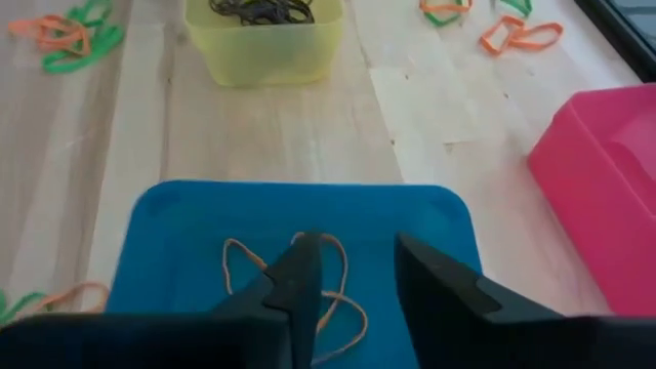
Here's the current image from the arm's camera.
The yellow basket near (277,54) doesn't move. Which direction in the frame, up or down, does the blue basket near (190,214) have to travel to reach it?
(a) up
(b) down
(a) up
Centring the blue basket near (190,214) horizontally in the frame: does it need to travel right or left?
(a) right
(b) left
(a) right
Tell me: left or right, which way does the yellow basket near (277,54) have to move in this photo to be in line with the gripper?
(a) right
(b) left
(a) right
